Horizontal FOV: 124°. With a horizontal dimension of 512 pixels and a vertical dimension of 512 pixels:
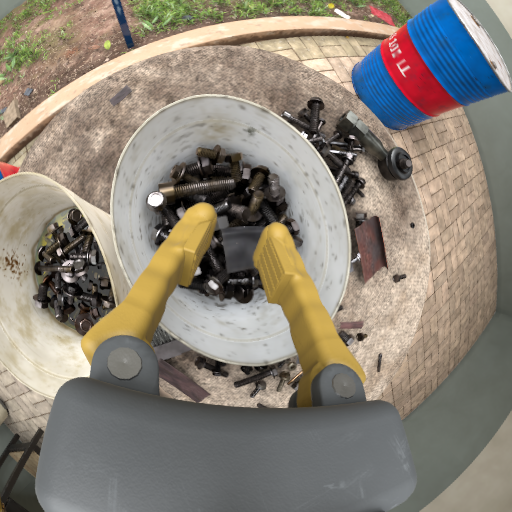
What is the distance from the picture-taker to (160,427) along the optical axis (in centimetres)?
3.1

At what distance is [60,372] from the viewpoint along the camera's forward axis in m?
0.12

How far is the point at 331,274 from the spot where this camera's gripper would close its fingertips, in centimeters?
6.7

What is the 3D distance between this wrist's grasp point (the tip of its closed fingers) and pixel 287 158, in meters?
0.06

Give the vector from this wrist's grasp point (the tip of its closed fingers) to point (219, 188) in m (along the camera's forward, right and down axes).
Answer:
(0.030, -0.015, -0.037)

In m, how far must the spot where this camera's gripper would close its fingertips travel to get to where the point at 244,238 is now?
0.03

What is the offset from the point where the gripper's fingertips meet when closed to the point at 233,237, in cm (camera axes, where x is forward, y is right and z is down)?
(2.6, -0.4, -0.1)

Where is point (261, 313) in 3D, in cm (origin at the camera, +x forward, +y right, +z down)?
(17.8, 0.4, 4.4)

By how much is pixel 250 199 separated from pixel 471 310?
2.88m

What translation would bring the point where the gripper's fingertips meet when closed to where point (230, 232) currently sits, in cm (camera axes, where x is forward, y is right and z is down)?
(2.5, -0.6, -0.4)

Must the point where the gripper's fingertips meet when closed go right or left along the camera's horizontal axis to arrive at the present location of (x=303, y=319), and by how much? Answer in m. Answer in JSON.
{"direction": "right", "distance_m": 0.031}

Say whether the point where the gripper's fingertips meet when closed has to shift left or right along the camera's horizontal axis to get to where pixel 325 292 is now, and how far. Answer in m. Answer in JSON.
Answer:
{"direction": "right", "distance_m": 0.057}

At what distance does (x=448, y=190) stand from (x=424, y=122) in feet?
1.93

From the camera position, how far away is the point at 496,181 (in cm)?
149.8

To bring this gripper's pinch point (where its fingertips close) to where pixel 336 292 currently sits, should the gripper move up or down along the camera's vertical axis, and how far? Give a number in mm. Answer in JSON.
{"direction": "down", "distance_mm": 35}

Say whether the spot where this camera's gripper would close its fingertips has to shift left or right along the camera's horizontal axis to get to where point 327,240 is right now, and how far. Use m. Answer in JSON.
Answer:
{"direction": "right", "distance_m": 0.059}

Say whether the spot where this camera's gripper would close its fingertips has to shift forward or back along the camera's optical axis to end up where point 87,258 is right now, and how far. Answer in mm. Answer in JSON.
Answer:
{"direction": "forward", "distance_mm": 27}

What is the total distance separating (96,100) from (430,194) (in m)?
1.94

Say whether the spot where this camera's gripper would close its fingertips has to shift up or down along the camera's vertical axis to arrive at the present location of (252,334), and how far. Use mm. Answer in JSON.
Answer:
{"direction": "down", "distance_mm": 65}

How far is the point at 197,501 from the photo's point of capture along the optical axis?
0.073ft
